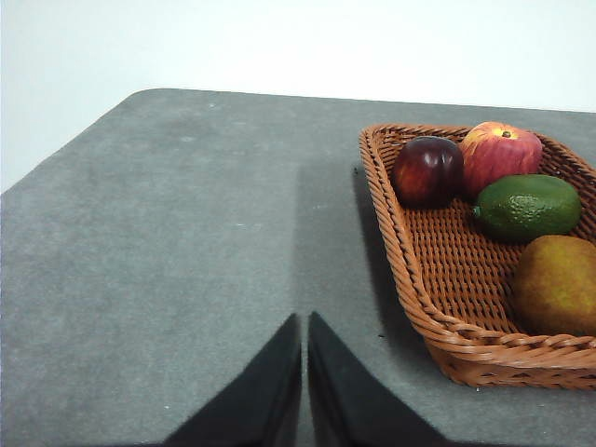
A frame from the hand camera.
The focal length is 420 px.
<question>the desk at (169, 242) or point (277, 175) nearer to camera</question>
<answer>desk at (169, 242)</answer>
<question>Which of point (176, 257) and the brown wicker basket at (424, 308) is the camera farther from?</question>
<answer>point (176, 257)</answer>
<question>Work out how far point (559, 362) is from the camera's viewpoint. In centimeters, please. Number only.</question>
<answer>18.9</answer>
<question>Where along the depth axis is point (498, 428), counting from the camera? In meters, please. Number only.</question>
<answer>0.221</answer>
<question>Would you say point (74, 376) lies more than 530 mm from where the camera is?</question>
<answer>No</answer>
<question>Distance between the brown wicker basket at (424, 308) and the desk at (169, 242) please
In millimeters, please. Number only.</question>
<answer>219</answer>
